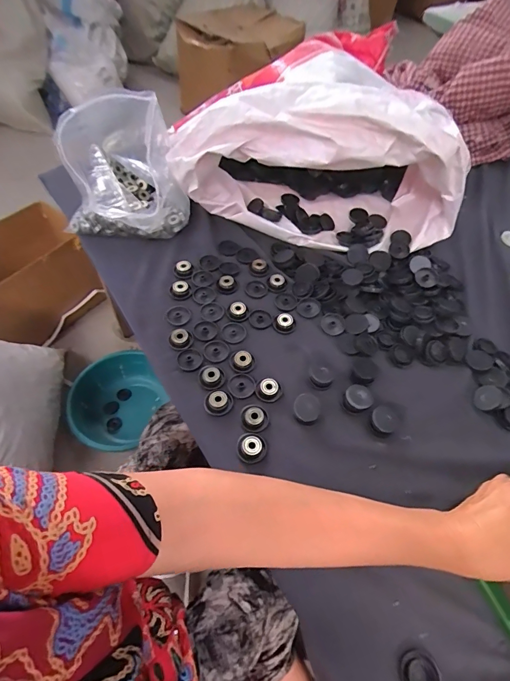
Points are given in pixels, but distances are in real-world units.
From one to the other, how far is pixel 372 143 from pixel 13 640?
2.046 ft

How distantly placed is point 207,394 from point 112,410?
573mm

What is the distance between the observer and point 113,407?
0.955 meters

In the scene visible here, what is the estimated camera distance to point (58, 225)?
1.096m

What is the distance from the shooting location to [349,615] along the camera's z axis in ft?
1.203

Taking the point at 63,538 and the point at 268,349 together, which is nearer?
the point at 63,538

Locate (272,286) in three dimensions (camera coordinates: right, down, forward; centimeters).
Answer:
(2.6, -8.2, 58.1)

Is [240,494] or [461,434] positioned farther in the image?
[461,434]

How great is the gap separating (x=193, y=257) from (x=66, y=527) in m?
0.446

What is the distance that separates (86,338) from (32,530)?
96.1cm

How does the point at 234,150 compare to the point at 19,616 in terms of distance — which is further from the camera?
the point at 234,150

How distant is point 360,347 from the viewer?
525mm

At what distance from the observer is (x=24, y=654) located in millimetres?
198

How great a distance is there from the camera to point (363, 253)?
2.028 ft

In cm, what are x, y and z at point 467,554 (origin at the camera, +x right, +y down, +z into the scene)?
(17.3, 17.5, 31.0)

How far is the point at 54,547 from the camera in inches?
8.57

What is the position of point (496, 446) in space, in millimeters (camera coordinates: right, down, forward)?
(289, 127, 455)

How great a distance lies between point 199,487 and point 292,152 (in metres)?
0.459

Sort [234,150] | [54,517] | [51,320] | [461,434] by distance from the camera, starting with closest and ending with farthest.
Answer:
[54,517] < [461,434] < [234,150] < [51,320]

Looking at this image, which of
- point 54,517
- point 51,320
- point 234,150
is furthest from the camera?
point 51,320

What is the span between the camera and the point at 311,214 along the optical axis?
664 millimetres

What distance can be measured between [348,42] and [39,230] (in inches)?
37.24

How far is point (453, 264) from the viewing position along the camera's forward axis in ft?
2.079
